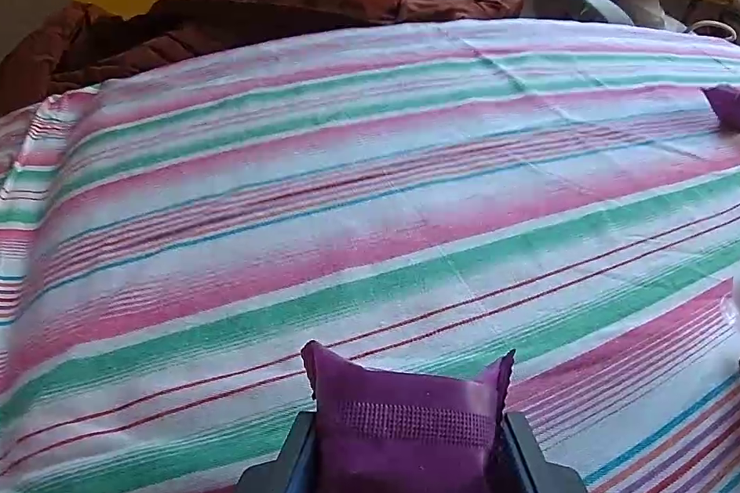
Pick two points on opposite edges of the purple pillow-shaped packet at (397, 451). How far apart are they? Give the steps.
True span ≈ 3.8 cm
Edge pixels: (318, 450), (490, 454)
Span in pixels = √((490 − 318)² + (454 − 450)²) = 172 px
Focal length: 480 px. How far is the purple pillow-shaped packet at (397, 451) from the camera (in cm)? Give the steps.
Depth = focal length × true span / span in pixels = 480 × 3.8 / 172 = 10.6 cm
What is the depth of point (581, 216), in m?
0.214
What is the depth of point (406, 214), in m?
0.207
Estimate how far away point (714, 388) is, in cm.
15.1
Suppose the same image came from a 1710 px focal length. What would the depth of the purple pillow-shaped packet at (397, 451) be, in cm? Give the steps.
Depth = focal length × true span / span in pixels = 1710 × 3.8 / 172 = 37.8 cm
